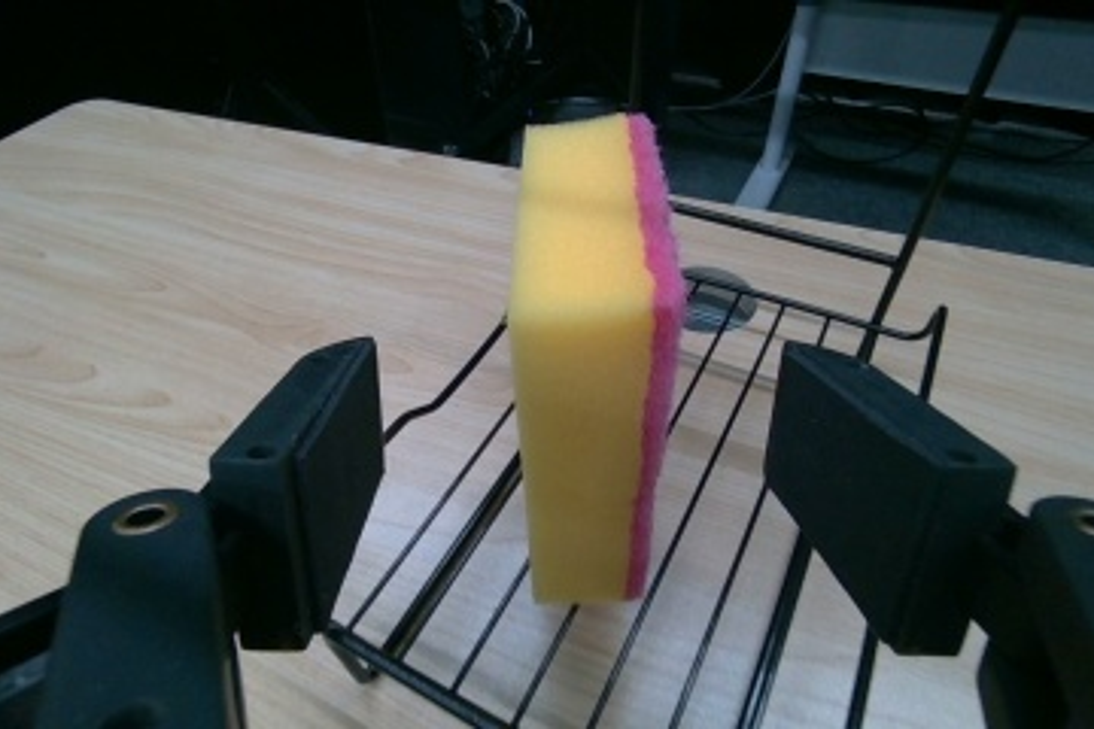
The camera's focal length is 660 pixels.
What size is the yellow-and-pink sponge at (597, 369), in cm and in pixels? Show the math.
Real size ≈ 12.1 cm
Opposite edges: (597, 119), (597, 599)
Apparent size = 599 − 119 = 480 px
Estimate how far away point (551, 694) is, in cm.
20.0
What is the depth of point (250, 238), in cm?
38.7
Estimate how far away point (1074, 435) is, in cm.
25.1
